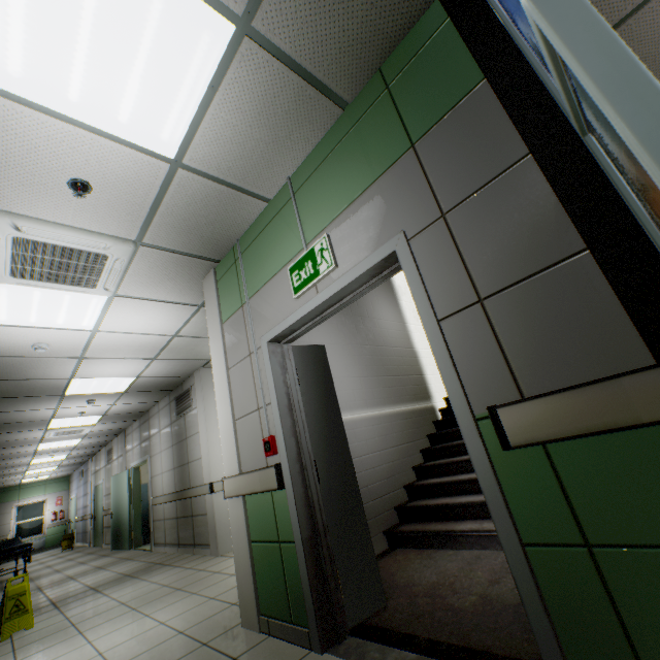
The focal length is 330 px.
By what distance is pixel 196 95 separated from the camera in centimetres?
200

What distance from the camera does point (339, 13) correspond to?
1.79m

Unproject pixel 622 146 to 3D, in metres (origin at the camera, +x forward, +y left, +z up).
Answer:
(0.89, -0.79, 0.49)

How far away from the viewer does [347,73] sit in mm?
2088

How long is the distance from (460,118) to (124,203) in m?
2.46

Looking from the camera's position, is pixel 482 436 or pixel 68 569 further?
pixel 68 569

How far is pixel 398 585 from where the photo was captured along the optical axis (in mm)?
2734

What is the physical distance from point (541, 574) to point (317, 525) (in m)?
1.47

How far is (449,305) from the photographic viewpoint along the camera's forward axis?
1.64 metres

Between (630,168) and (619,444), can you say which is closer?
(630,168)

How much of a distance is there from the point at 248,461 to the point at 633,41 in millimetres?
4320

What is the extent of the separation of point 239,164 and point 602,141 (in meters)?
2.22

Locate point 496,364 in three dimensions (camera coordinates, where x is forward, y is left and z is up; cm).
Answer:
(146, -74, -15)

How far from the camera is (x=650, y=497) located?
42.8 inches

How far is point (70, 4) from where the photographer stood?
1.53 metres

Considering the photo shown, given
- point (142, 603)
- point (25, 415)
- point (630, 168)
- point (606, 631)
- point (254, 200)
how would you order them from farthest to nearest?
point (25, 415)
point (142, 603)
point (254, 200)
point (606, 631)
point (630, 168)

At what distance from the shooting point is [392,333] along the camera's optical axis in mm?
5688

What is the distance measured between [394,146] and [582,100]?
3.57 ft

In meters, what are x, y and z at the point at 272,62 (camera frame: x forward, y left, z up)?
(1.93, 0.34, 1.57)

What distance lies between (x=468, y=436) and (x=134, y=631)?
3.85 metres

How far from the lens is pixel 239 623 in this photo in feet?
9.09

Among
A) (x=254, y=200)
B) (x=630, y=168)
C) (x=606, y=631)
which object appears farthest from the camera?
(x=254, y=200)
